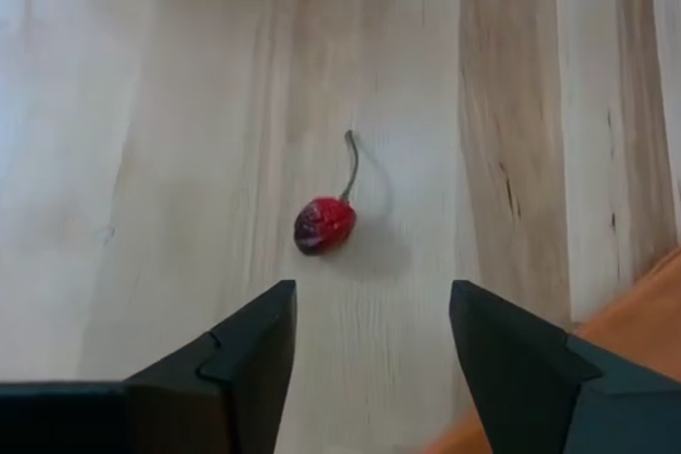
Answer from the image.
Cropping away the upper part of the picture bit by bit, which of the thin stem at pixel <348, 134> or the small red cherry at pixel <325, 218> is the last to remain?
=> the small red cherry
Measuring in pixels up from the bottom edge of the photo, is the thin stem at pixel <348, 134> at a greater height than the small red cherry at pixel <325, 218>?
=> yes
